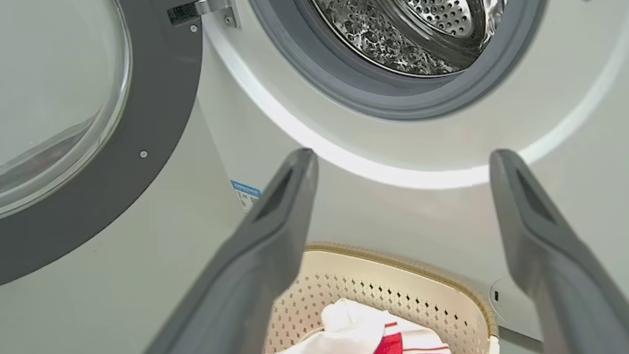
Of pixel column 302, row 209 and pixel column 43, row 236, the shallower in depth is pixel column 302, row 209.
For pixel column 105, row 201 versus pixel column 167, row 297, closer to the camera is pixel column 105, row 201.
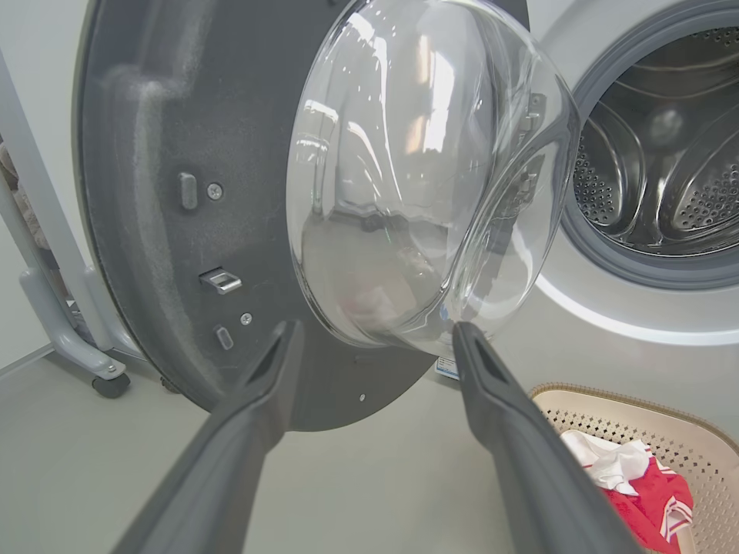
Of pixel column 386, row 238 and pixel column 21, row 66, the shallower in depth is pixel column 386, row 238.
For pixel column 457, row 124 versus pixel column 88, row 481, closer to the camera is pixel column 457, row 124.
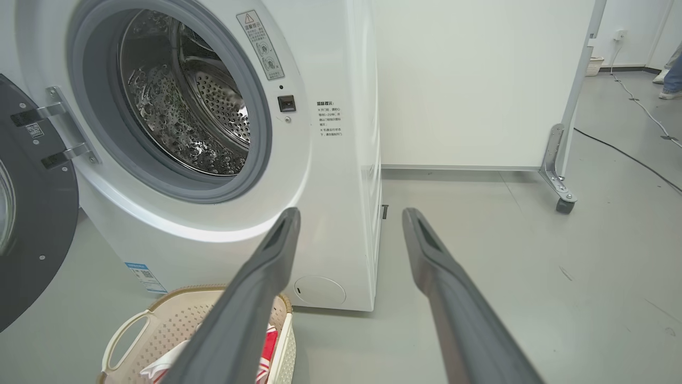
Of pixel column 589, row 186 and pixel column 305, row 343, the shallower in depth is pixel column 305, row 343.
For pixel column 623, row 255 versus pixel column 187, row 298, closer to the camera is pixel column 187, row 298.
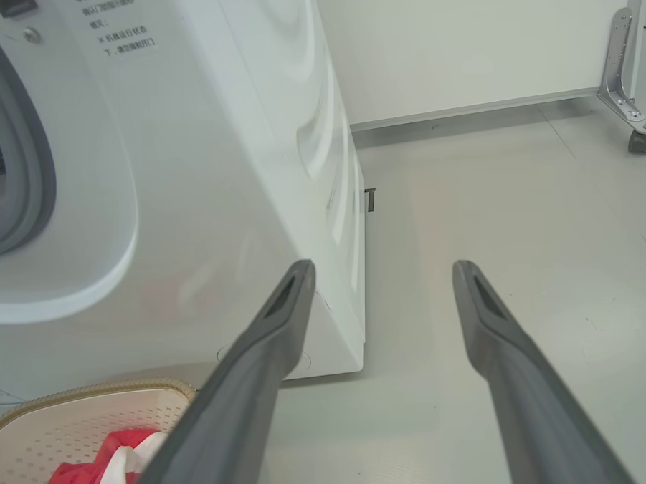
Of pixel column 240, row 148 and pixel column 523, row 277, the shallower in depth is pixel column 240, row 148.
For pixel column 414, row 131 versus pixel column 93, row 98, closer to the camera is pixel column 93, row 98.
